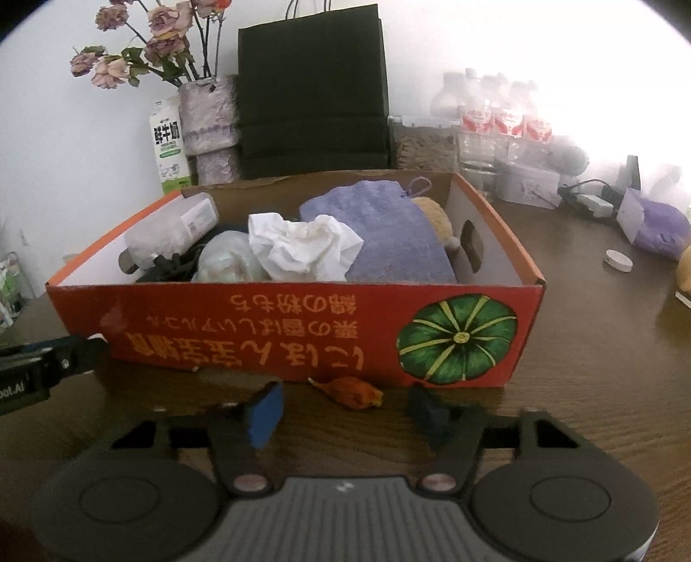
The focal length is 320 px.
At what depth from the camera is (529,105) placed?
43.1 cm

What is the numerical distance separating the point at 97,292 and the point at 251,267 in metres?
0.104

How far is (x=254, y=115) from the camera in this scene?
0.468 metres

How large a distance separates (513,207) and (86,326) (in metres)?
0.552

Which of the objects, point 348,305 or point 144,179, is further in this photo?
point 144,179

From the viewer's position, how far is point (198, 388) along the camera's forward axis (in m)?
0.185

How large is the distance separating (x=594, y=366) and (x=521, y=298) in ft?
0.377

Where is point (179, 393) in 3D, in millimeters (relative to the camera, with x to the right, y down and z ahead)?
(-107, 52, 182)

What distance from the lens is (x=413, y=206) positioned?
0.791ft

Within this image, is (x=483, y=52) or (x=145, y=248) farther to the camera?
(x=483, y=52)

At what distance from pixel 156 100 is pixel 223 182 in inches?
13.28

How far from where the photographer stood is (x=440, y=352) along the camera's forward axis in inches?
6.10

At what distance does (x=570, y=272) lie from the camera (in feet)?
0.906

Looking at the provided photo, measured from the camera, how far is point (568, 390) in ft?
0.536

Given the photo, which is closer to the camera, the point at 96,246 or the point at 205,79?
the point at 96,246

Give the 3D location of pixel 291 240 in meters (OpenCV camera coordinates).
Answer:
(-0.036, -0.047, 0.207)

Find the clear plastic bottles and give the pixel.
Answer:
(496, 116)

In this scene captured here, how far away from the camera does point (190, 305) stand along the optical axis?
0.503 ft
